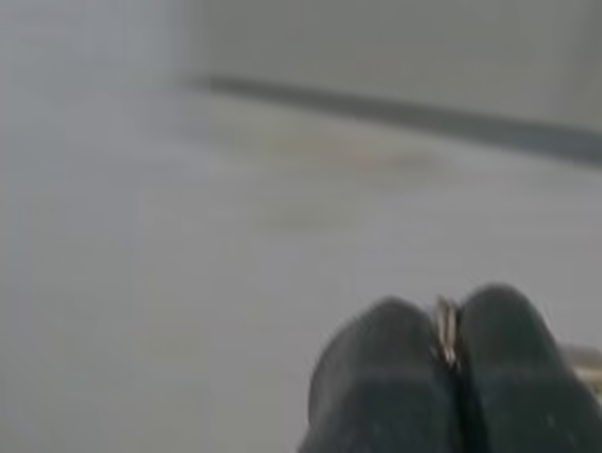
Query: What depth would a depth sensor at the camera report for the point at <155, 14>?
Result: It's roughly 40.3cm from the lens.
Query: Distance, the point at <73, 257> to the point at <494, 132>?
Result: That's roughly 24.9cm.
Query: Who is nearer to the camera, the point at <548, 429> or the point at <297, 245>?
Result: The point at <548, 429>.
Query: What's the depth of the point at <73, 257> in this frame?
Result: That's 48.5cm.
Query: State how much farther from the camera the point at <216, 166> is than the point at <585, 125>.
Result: Roughly 10.0cm.
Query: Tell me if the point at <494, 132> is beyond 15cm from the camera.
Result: yes
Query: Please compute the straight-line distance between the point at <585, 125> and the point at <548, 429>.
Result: Approximately 26.1cm.
